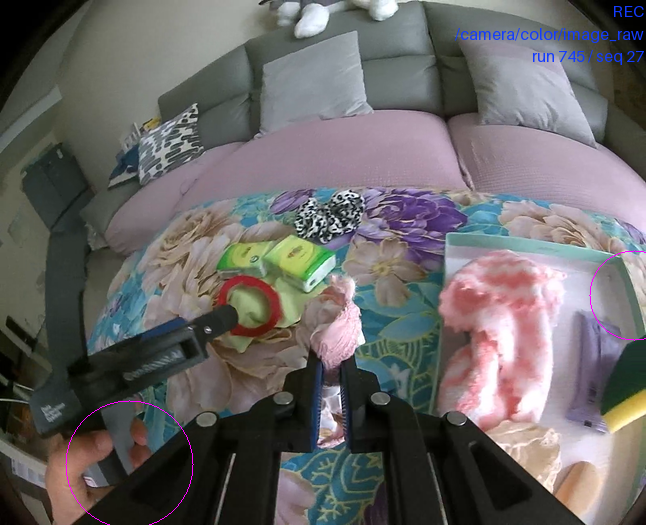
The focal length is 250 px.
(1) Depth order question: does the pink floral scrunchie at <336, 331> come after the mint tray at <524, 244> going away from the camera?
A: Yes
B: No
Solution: B
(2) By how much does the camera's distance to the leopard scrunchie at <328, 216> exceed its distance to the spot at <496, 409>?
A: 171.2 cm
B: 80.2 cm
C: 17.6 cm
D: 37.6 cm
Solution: C
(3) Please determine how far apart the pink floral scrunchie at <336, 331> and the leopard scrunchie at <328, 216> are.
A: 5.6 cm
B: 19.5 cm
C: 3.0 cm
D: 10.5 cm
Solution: B
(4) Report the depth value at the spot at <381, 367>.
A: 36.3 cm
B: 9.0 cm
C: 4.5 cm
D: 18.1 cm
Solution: D
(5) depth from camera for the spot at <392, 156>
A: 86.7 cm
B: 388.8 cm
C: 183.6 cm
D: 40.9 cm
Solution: D
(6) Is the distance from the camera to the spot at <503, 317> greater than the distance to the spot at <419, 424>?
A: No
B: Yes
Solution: B
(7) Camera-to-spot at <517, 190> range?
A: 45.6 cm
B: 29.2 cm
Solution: B
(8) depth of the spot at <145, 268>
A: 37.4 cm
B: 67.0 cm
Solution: A
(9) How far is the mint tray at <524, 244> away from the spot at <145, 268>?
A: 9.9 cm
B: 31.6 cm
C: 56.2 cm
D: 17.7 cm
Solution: C
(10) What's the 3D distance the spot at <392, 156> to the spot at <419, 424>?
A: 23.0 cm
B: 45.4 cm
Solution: B
